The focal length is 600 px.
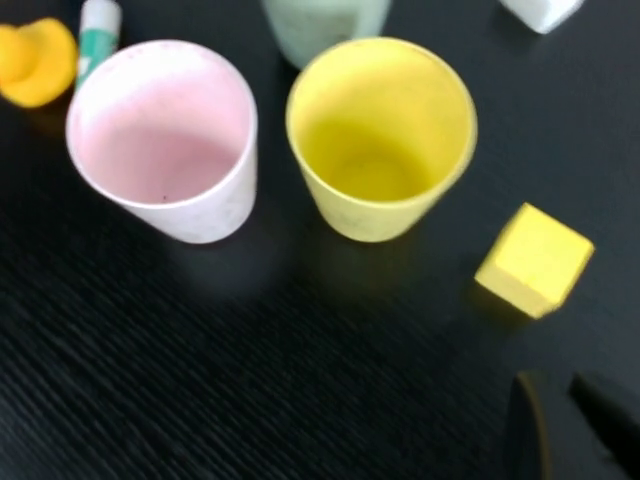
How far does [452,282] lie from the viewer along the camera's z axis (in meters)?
0.334

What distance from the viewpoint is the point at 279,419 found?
31.2 centimetres

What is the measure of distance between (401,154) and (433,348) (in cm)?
11.0

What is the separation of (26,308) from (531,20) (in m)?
0.343

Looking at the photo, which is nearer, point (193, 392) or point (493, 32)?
point (193, 392)

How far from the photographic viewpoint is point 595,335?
0.325 m

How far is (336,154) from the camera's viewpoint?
345mm

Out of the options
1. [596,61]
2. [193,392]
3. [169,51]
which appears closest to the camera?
[169,51]

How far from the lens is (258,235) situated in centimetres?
34.1

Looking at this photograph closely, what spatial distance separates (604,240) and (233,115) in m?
0.217

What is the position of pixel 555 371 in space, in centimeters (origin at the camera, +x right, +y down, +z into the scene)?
(12.8, 6.5, 32.0)

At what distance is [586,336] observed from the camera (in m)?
0.325

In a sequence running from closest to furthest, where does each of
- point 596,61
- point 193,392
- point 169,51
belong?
1. point 169,51
2. point 193,392
3. point 596,61

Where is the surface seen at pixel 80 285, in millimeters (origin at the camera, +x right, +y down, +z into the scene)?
(-125, 21, 330)

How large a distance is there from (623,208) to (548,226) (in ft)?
0.217

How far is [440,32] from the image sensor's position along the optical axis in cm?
38.6

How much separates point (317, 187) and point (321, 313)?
0.082m

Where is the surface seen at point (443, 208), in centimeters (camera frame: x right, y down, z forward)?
(7.6, -2.2, 34.9)

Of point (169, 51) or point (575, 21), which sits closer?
point (169, 51)

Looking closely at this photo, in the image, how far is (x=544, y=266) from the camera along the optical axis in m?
0.307

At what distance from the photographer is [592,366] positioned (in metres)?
0.321

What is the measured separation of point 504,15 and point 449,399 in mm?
246
